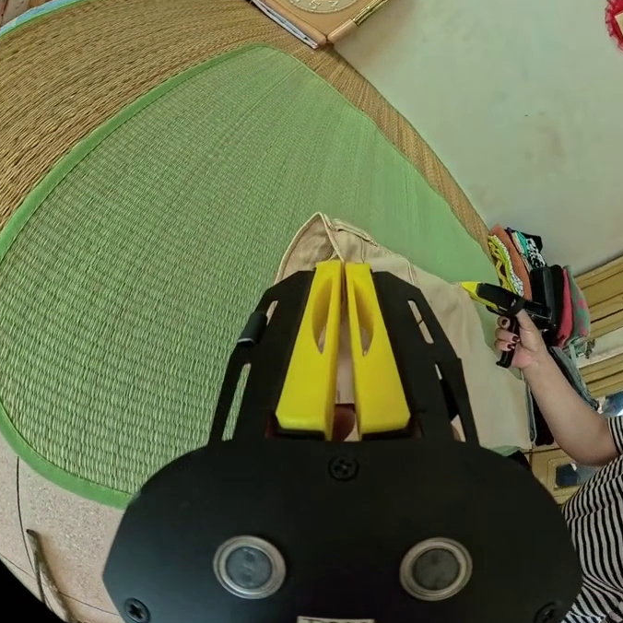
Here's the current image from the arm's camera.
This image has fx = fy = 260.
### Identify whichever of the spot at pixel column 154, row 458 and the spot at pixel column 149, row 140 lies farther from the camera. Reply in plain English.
The more distant is the spot at pixel column 149, row 140.

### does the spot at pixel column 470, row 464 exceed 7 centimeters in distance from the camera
No

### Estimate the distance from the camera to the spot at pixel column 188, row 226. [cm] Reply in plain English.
Roughly 30.6 centimeters.

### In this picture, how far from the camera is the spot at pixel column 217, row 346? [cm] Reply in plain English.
Roughly 29.9 centimeters from the viewpoint.

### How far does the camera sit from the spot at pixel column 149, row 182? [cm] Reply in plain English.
Roughly 27.9 centimeters.

